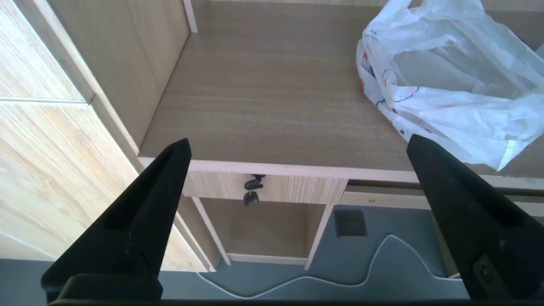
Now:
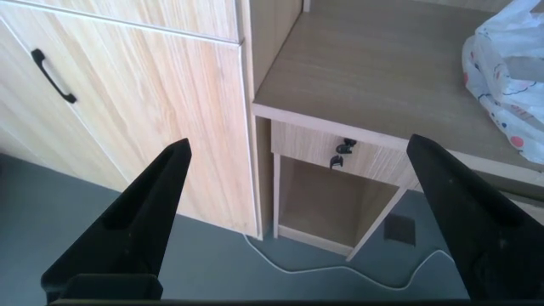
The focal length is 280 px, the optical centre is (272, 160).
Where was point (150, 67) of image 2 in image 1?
out of view
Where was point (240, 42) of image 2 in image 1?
[88, 101]
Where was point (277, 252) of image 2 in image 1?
[233, 280]
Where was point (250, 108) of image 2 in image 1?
[138, 162]
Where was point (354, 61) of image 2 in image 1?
[250, 83]
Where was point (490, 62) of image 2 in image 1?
[379, 67]
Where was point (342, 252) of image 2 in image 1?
[299, 262]
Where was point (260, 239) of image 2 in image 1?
[213, 271]
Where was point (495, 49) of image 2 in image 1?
[382, 51]
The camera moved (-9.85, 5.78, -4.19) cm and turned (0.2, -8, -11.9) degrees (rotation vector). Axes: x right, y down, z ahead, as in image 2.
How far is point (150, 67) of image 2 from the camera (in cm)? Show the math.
In image 1: out of view, so can't triangulate
Depth ≈ 45.4 cm
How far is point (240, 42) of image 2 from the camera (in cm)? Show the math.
In image 1: (88, 101)
Lens distortion: small
Without the rotation = (88, 101) rotated by (-0.2, 8, 11.9) degrees = (154, 76)
Shift in x = 154 - 240 = -86 px
Pixels from centre = 154 - 272 = -118 px
Depth = (focal length * move right - pixels from centre * move ahead) / shift = (280 * (-9.85) - (-118) * (-4.19)) / (-86) = (-2758 - 494.42) / (-86) = -3252.42 / (-86) = 37.8 cm
